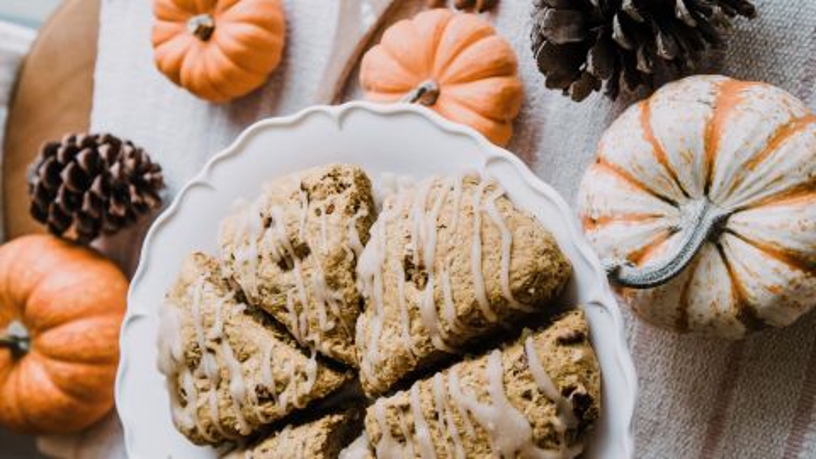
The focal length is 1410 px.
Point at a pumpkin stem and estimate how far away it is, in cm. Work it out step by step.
Position in the image: (689, 247)
Endpoints: (623, 286), (723, 209)
Size in the image = sqrt((723 - 623)**2 + (286 - 209)**2) = 126 px
Physical size ~ 5.3 cm
Distance from the camera = focal length * physical size / size in the image = 1410 * 5.3 / 126 = 59.3 cm
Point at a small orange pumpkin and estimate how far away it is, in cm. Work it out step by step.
Position in the image: (447, 70)
Endpoints: (374, 46), (522, 97)
Size in the image = sqrt((522 - 374)**2 + (97 - 46)**2) = 157 px
Physical size ~ 7.7 cm
Distance from the camera = focal length * physical size / size in the image = 1410 * 7.7 / 157 = 69.2 cm
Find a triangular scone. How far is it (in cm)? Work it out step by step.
Position in the image: (447, 274)
Endpoints: (359, 349), (526, 213)
Size in the image = sqrt((526 - 359)**2 + (349 - 213)**2) = 215 px
Physical size ~ 9.2 cm
Distance from the camera = focal length * physical size / size in the image = 1410 * 9.2 / 215 = 60.3 cm
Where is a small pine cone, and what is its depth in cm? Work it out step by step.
Position in the image: (92, 186)
Endpoints: (29, 191), (162, 179)
Size in the image = sqrt((162 - 29)**2 + (191 - 179)**2) = 134 px
Physical size ~ 7.2 cm
Distance from the camera = focal length * physical size / size in the image = 1410 * 7.2 / 134 = 75.8 cm
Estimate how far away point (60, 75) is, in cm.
80.9
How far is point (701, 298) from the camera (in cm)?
61.5
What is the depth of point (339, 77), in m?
0.74
